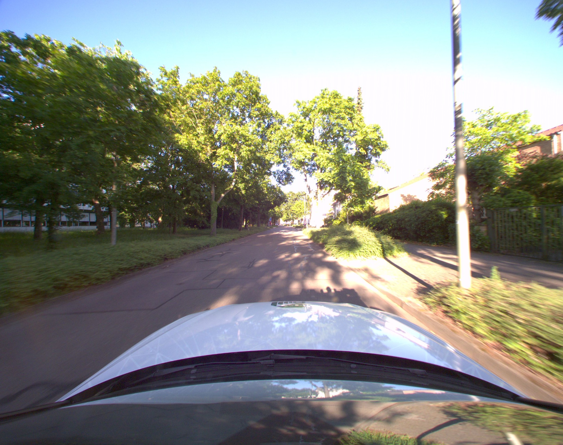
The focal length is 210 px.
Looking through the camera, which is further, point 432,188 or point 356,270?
point 432,188

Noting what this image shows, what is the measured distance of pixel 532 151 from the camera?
12.9 m

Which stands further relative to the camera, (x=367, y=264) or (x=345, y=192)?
(x=345, y=192)

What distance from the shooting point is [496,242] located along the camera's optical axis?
786cm

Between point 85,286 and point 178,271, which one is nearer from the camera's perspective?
point 85,286

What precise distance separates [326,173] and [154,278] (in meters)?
10.5

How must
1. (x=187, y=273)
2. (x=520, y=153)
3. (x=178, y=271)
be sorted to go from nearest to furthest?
(x=187, y=273) → (x=178, y=271) → (x=520, y=153)

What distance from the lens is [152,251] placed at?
321 inches

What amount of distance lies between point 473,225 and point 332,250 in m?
5.90

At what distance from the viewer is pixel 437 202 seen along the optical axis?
35.3 feet

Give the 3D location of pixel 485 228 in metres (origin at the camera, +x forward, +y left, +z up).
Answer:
(8.14, -7.73, -0.28)

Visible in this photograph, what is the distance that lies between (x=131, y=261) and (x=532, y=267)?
11661mm

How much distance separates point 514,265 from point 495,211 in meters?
2.85

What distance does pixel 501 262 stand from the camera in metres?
6.41

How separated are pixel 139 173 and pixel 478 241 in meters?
19.7

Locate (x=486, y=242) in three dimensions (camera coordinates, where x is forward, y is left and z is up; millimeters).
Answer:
(8085, -7707, -819)

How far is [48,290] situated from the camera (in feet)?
14.7

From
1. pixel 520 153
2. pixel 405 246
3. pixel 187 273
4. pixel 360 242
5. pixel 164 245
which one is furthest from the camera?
pixel 520 153

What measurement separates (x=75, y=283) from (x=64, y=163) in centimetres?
873

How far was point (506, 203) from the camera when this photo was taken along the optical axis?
7816mm

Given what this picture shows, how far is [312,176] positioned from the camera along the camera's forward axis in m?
13.4

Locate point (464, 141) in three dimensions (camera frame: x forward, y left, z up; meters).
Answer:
(3.40, -2.89, 1.26)

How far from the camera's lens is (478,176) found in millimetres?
8419
